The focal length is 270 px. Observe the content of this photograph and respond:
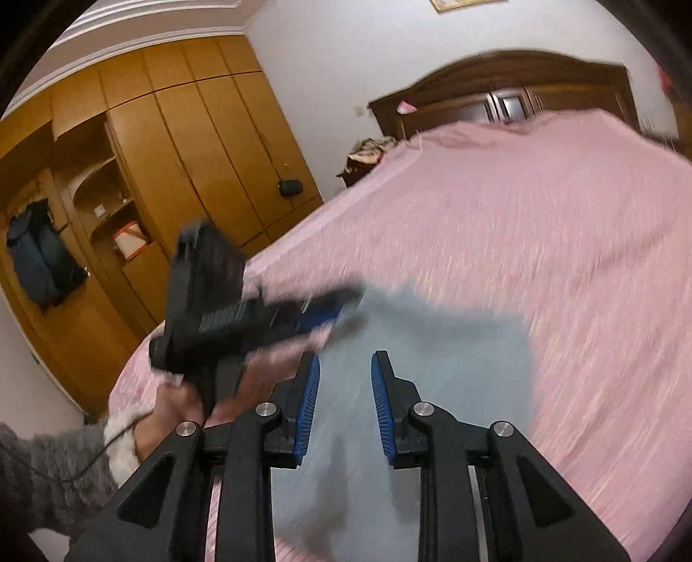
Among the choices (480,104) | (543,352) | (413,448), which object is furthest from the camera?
(480,104)

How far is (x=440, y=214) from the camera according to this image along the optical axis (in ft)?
1.41

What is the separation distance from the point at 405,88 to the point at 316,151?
3.753 feet

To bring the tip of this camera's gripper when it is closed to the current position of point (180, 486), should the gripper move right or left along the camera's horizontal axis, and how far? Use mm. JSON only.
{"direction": "left", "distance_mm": 44}

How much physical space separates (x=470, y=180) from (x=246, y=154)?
82.02 inches

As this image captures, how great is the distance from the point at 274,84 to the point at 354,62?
3.161 feet

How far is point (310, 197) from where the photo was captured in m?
2.58

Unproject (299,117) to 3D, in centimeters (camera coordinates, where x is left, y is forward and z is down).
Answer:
(48.3, 222.4, -173.6)

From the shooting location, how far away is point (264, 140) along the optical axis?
6.912 feet

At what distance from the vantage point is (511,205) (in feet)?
1.17

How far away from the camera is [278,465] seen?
66 mm

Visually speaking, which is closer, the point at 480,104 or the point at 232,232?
the point at 480,104

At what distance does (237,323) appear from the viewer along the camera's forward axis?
4.73 inches

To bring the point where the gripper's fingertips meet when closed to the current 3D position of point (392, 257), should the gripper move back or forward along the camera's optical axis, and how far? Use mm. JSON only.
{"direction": "forward", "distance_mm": 235}

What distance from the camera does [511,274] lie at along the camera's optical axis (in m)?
0.23

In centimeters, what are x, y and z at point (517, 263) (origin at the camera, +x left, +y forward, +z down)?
(-18.3, 24.0, -2.7)

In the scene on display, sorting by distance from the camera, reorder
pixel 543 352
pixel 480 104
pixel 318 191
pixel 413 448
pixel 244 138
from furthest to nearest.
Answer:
pixel 318 191
pixel 244 138
pixel 480 104
pixel 543 352
pixel 413 448

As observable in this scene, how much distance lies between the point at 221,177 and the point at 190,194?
0.31 meters

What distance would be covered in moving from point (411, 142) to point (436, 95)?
53.2cm

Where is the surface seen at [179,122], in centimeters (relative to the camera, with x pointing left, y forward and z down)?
(131.8, 145.8, -131.3)

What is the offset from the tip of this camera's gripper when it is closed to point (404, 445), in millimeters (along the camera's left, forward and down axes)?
(-16, -60, 11)

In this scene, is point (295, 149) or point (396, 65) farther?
point (295, 149)

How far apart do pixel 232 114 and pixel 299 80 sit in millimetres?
745

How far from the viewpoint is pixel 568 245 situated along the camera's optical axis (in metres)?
0.22

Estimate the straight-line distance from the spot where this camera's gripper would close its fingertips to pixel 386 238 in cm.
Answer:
32.9

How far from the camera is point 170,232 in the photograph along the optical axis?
5.084 ft

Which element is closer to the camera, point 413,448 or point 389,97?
point 413,448
